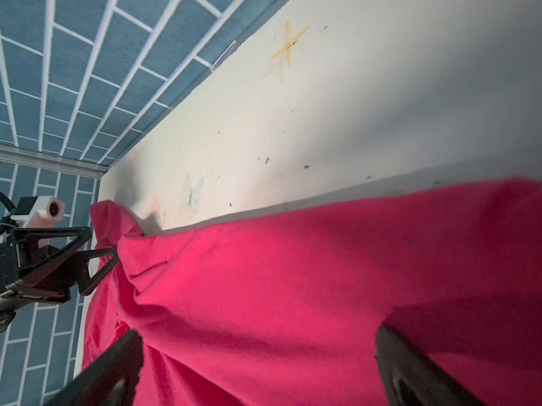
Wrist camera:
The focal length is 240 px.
> What's the range from the camera to the cloth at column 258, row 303? Report lengths in centimetres.
14.0 cm
> What lateral offset do the fingertips have to make up to be aligned with the cloth? Report lengths in centimetres.
right: 0.3 cm
